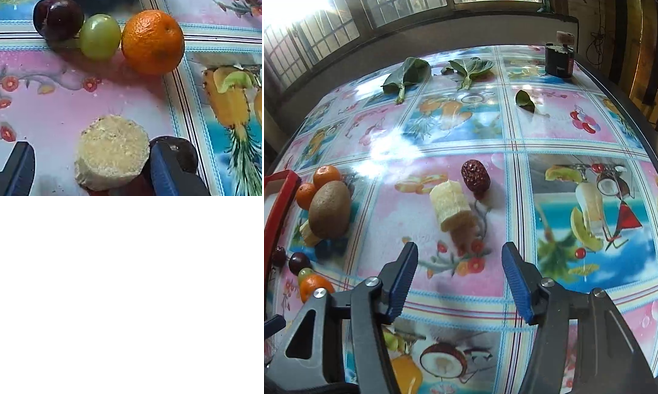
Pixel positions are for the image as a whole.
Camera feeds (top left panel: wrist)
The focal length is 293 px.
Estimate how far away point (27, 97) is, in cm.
14.8
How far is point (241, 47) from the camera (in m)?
0.20
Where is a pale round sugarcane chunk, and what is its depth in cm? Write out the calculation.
Pixel: (112, 158)
Edge pixels: (111, 114), (111, 189)
Size in pixels = 189 - 114 = 75 px
Actual size ≈ 3.3 cm
Depth = focal length · actual size / size in pixels = 293 · 3.3 / 75 = 12.9 cm
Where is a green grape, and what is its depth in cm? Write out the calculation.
Pixel: (100, 37)
Edge pixels: (90, 60), (109, 15)
Size in pixels = √((109 - 90)² + (60 - 15)²) = 49 px
Actual size ≈ 2.6 cm
Depth = focal length · actual size / size in pixels = 293 · 2.6 / 49 = 15.5 cm
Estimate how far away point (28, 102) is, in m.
0.15
